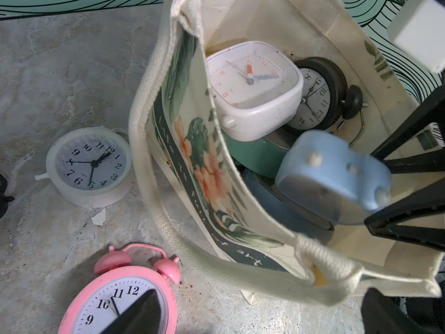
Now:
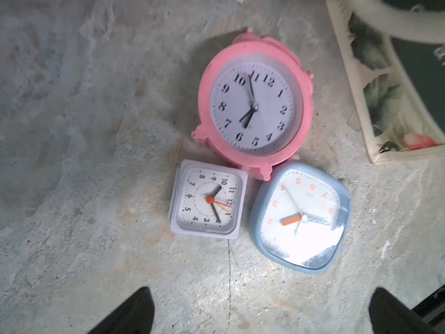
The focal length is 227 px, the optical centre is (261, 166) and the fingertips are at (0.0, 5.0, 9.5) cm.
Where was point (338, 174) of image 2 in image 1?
[224, 331]
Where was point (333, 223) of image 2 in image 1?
out of view
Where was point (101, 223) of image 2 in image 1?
out of view
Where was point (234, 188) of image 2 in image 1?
out of view
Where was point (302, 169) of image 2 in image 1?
out of view
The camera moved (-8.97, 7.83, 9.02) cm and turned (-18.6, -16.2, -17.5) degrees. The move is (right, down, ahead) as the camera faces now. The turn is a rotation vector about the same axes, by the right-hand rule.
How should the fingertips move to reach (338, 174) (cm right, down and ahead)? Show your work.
Same point in image 1: (224, 331)
Lens distortion: small
With the camera's turn undone = (224, 331) rotated by (18.6, 16.2, 17.5) degrees = (259, 229)
Shift in x = 259 − 338 = -79 px
Pixels from centre = 259 − 261 = -2 px
Depth = (focal length × move right − pixels from centre × move ahead) / shift = (227 × (-8.97) − (-2) × 9.02) / (-79) = (-2036.19 − (-18.04)) / (-79) = -2018.15 / (-79) = 25.5 cm
Right of the camera = (x − centre x) × depth / focal length = (338 − 261) × 25.5 / 227 = 8.6 cm
Down from the camera = (y − centre y) × depth / focal length = (174 − 166) × 25.5 / 227 = 0.9 cm
Offset = (right, down, depth) − fingertips = (8.6, 0.9, 25.5) − (0.0, 5.0, 9.5) = (8.6, -4.1, 16.0) cm
Between the fingers? no
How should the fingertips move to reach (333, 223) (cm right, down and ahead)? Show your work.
Same point in image 1: out of view, so can't triangulate
Depth ≈ 23.4 cm
Right of the camera ≈ 7.5 cm
Down from the camera ≈ 5.5 cm
Offset = (right, down, depth) − fingertips = (7.5, 5.5, 23.4) − (0.0, 5.0, 9.5) = (7.5, 0.5, 13.9) cm
Between the fingers? no
